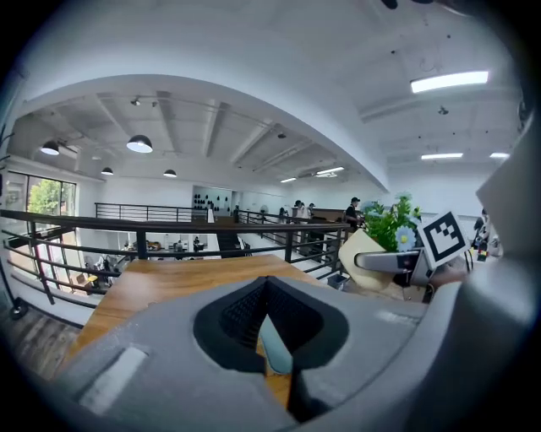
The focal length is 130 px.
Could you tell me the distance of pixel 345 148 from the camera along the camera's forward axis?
5.819 ft

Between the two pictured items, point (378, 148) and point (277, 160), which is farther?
point (277, 160)

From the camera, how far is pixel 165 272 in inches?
21.39

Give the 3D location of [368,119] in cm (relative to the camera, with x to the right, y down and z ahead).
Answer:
(241.5, -233.5, 220.4)

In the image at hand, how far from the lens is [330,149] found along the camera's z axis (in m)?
1.820

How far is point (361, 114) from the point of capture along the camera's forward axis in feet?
7.128

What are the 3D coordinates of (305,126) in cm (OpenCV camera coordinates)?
(44.8, -108.6, 134.4)

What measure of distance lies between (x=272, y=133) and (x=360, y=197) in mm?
4493

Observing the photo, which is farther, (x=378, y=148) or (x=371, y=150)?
(x=378, y=148)

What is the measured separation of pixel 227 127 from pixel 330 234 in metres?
4.495

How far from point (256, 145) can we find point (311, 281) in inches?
204.51

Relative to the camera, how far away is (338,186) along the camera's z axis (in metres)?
5.733

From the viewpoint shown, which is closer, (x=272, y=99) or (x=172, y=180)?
(x=272, y=99)

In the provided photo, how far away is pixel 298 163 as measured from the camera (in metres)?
5.891

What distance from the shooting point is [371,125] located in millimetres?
2416

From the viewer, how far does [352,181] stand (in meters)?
5.257

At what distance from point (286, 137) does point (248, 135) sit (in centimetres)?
139.8
